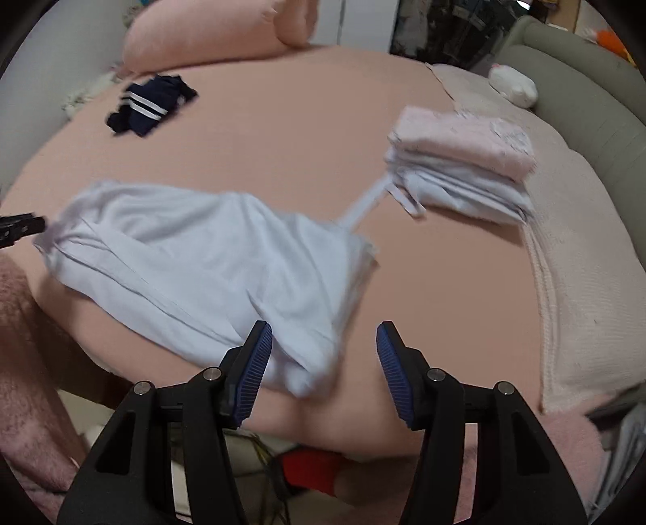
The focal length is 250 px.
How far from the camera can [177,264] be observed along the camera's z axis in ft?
0.677

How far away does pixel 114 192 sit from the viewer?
24.1cm

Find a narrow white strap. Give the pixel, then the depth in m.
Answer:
[363,204], 0.271 m

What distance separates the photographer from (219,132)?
13.02 inches

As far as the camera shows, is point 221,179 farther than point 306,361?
Yes

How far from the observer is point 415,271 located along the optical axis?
23.3 cm

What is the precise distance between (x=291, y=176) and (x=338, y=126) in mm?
160

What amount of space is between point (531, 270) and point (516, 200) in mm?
99

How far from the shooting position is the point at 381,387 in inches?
6.93

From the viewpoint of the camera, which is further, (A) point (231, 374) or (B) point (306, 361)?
(B) point (306, 361)

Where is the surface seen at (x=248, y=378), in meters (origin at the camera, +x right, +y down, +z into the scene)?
(-0.027, 0.040, 0.082)

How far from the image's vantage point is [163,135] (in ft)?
1.074

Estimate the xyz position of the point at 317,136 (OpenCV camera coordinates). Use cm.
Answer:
(-0.8, -19.8, 34.0)

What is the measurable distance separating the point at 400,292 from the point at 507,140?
255 mm

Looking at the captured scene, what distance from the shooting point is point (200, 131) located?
1.091 ft

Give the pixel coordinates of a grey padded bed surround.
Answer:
(586, 105)

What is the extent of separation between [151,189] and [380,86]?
0.595 m

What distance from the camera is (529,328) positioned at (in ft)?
0.690

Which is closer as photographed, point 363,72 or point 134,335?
point 134,335
